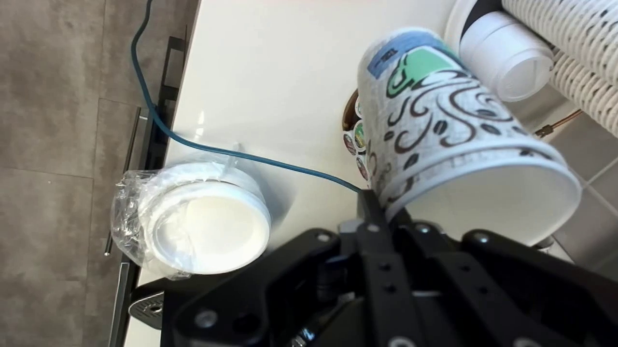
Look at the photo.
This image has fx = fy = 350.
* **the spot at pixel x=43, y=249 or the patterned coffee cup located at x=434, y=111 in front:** The patterned coffee cup located at x=434, y=111.
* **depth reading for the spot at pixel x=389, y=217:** 0.14 m.
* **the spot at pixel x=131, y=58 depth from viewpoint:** 1.41 m.
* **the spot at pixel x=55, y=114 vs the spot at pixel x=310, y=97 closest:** The spot at pixel x=310, y=97.
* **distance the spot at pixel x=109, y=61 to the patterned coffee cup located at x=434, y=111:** 1.57 m.
